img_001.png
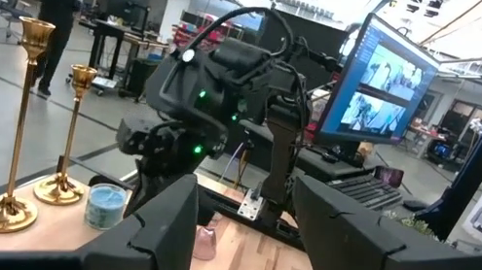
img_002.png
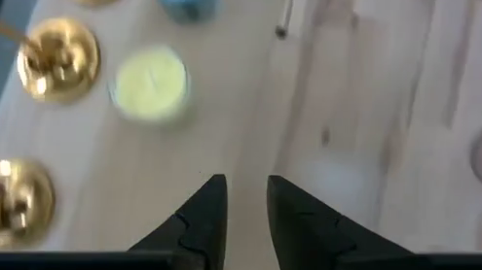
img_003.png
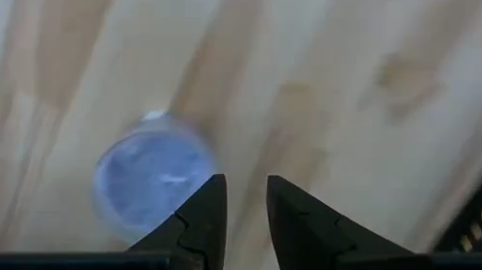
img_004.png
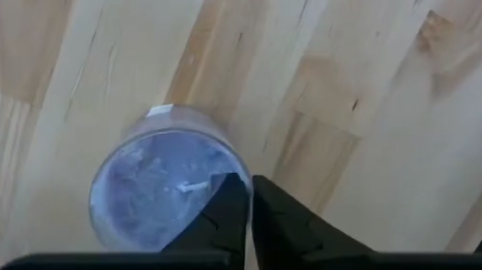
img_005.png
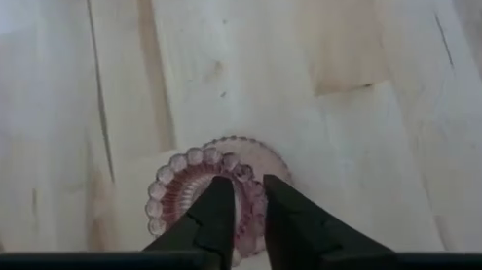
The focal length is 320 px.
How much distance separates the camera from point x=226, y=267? Roughly 0.07 m.
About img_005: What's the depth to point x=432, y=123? Roughly 0.17 m.
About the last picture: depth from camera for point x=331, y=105 Roughly 0.17 m.
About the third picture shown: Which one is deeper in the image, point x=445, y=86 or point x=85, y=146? Point x=445, y=86.
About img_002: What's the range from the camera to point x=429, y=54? Roughly 0.37 m.
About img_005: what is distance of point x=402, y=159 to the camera Roughly 0.17 m.
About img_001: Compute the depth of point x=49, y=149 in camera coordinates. Roughly 2.21 m.
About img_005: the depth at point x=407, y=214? Roughly 0.17 m.
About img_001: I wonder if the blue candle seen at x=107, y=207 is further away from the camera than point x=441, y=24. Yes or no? No.
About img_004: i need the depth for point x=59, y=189 Roughly 0.13 m.
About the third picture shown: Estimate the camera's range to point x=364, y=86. Roughly 0.19 m.
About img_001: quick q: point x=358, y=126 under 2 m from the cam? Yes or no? Yes.
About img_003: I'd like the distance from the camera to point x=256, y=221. Roughly 0.20 m.
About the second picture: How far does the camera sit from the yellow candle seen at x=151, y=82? Roughly 0.20 m.
